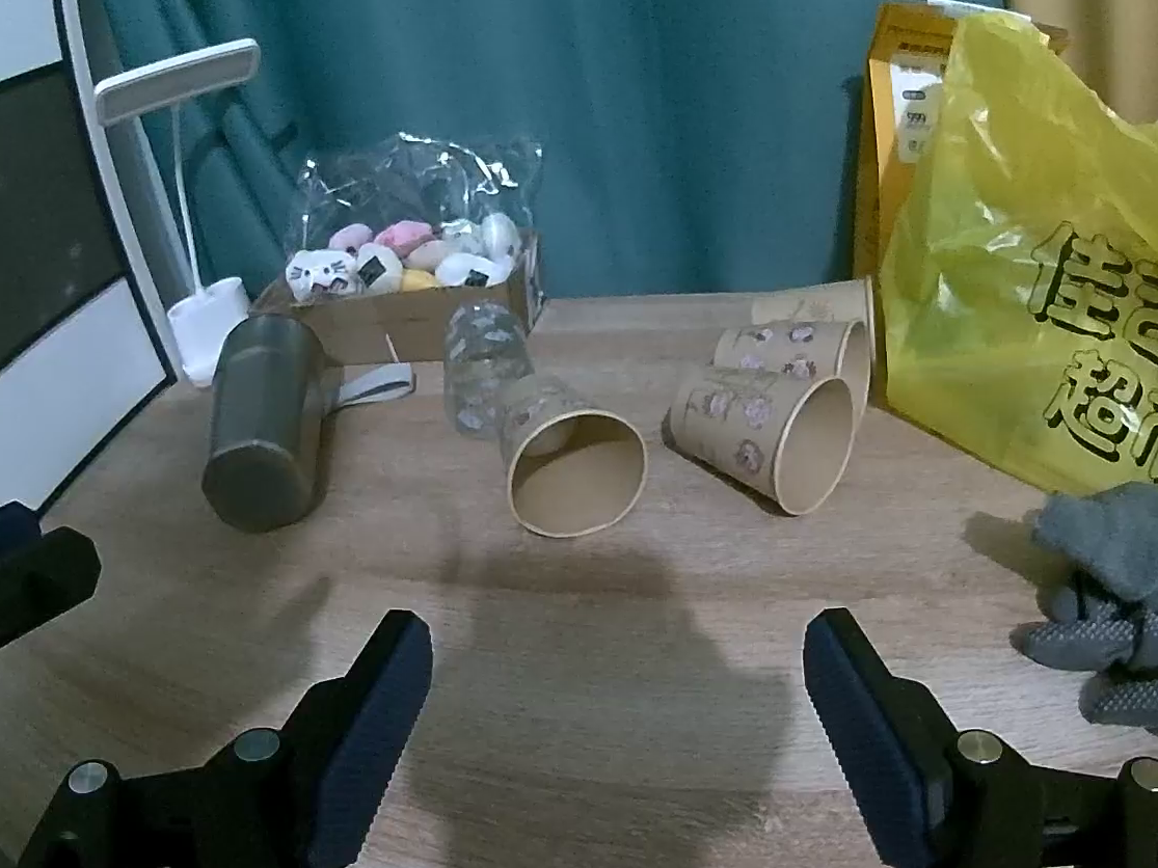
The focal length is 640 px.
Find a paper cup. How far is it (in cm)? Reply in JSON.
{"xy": [773, 430], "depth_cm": 29.1}
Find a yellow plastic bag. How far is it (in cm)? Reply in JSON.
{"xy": [1107, 299], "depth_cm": 26.6}
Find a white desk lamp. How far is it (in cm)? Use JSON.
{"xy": [208, 313], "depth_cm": 53.1}
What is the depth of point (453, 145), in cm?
47.5
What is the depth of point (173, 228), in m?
0.558
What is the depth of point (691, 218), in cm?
53.0
